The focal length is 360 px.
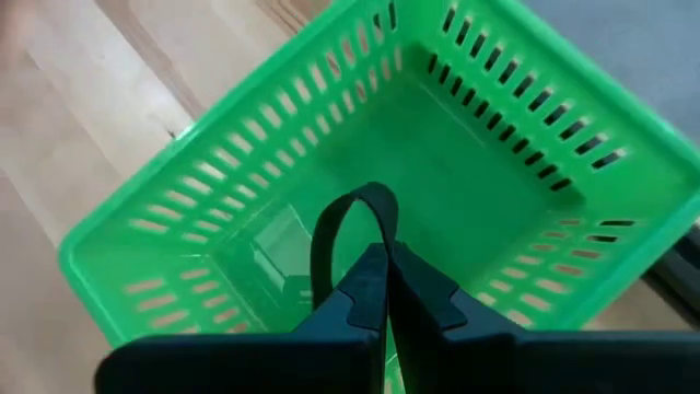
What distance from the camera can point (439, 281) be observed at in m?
0.077

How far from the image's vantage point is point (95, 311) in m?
0.100

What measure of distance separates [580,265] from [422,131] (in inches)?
3.04

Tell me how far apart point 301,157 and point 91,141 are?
10.9 centimetres

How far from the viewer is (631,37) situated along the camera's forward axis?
0.500 ft

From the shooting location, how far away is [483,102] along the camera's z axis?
0.136 metres

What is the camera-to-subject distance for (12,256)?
0.166 metres

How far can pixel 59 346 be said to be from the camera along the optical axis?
15.7 cm

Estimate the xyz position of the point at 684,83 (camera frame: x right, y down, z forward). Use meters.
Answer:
(0.136, -0.047, 0.147)

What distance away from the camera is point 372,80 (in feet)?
0.473

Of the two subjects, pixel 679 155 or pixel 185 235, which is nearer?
pixel 679 155

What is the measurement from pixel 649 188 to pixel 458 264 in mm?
67

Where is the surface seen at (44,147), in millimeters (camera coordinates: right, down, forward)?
(-154, -25, 173)

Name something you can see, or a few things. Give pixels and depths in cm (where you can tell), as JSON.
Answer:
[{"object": "black band", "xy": [349, 224]}, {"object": "green basket", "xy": [525, 120], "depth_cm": 12.5}]

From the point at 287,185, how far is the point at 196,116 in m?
0.059

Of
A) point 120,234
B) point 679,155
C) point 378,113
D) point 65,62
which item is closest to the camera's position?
point 679,155

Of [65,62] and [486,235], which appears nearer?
[486,235]

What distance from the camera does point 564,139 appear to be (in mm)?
117
